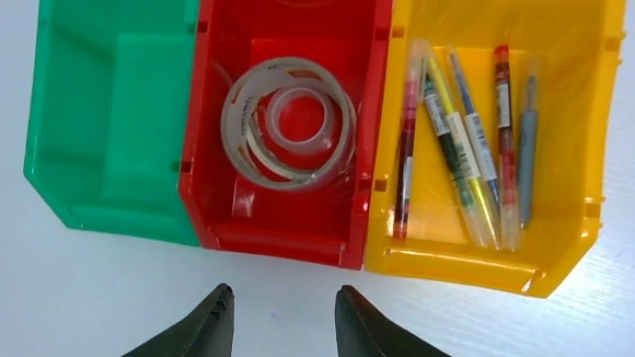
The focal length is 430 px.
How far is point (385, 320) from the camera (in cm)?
10.6
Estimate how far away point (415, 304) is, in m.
0.32
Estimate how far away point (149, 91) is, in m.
0.36
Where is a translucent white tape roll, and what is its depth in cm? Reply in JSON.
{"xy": [290, 71], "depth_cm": 28.2}
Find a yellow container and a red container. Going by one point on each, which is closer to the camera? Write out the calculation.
Yellow container: pixel (565, 22), depth ≈ 24.4 cm
Red container: pixel (330, 21), depth ≈ 29.0 cm
Comparison: 24.4 < 29.0
Answer: yellow container
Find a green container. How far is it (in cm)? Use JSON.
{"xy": [115, 37], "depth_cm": 35.7}
